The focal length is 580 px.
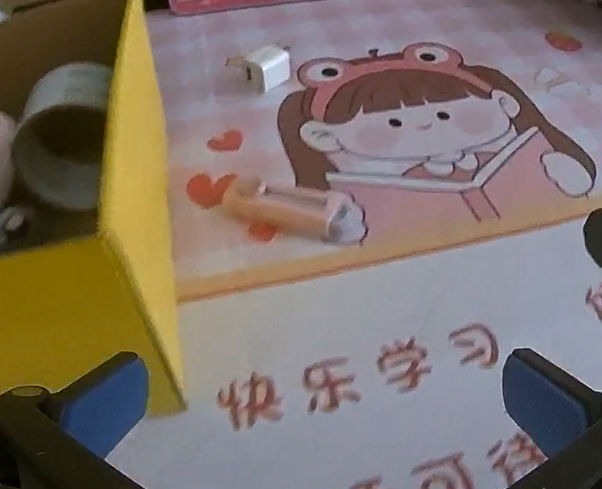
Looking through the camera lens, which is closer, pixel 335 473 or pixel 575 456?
pixel 575 456

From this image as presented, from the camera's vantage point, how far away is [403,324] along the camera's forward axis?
0.937ft

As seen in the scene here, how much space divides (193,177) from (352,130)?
114 mm

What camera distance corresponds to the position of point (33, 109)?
29.1 cm

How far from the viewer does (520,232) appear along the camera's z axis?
324 millimetres

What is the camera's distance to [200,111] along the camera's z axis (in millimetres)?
418

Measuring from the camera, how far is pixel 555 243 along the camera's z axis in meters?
0.317

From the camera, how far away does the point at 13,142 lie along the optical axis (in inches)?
11.75

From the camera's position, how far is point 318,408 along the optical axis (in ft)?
0.843

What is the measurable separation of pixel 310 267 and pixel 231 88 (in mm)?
192

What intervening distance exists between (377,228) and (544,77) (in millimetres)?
232

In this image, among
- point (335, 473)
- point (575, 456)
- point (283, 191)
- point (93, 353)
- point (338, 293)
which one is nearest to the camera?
point (575, 456)

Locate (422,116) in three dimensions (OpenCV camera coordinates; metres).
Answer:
(0.088, -0.092, 0.405)

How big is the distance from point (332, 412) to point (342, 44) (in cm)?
33.6

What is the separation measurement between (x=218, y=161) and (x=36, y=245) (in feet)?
0.447

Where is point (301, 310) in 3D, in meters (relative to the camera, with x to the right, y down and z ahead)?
(0.000, 0.034, 0.294)

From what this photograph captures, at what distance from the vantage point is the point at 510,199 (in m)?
0.343

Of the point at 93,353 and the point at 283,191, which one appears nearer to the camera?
the point at 93,353

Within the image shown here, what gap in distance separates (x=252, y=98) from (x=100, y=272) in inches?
11.01

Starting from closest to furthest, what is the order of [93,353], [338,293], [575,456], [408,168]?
[575,456] < [93,353] < [338,293] < [408,168]

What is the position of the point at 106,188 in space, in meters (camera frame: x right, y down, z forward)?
(-0.064, -0.018, 0.184)

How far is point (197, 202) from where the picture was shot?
0.351 m

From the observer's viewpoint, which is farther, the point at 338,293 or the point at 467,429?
the point at 338,293
